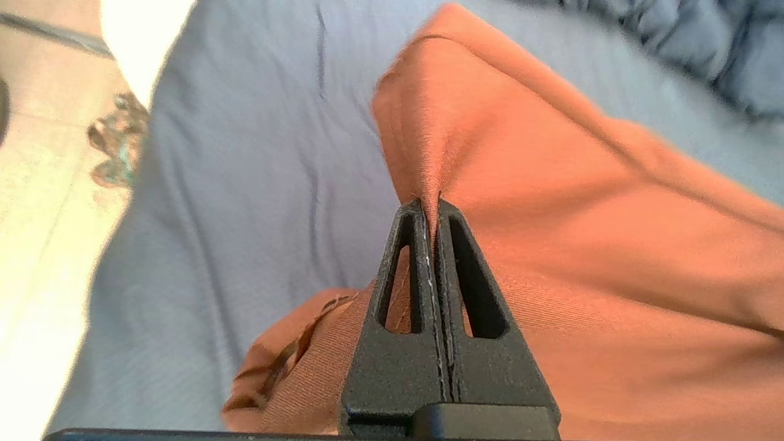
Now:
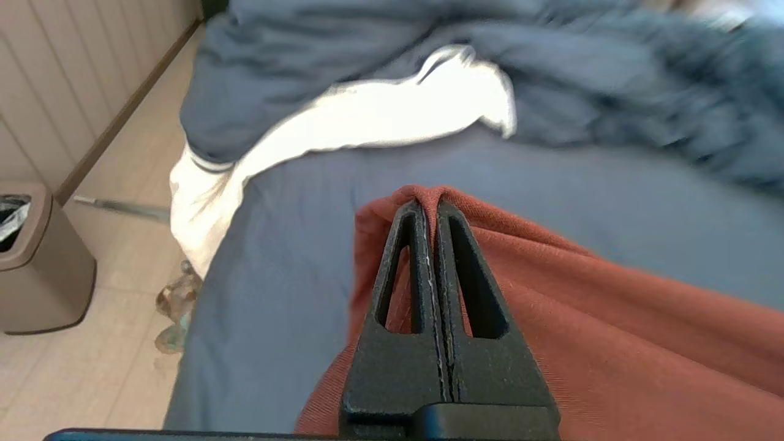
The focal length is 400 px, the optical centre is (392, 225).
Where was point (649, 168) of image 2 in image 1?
[597, 31]
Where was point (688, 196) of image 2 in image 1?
[624, 62]
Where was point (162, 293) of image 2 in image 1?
[93, 126]
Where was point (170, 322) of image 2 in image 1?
[107, 157]
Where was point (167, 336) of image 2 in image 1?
[104, 170]
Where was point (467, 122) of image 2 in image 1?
out of view
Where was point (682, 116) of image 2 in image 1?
out of view
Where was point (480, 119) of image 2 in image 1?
out of view
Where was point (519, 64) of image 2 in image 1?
out of view
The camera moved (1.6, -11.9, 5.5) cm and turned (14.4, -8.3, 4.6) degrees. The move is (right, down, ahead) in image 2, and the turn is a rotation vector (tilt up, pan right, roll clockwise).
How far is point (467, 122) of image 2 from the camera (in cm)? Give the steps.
Same point in image 1: out of view, so can't triangulate
Depth by eye ≈ 70.1 cm
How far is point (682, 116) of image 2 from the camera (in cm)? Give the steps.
Same point in image 1: out of view, so can't triangulate
Depth by eye ≈ 78.2 cm
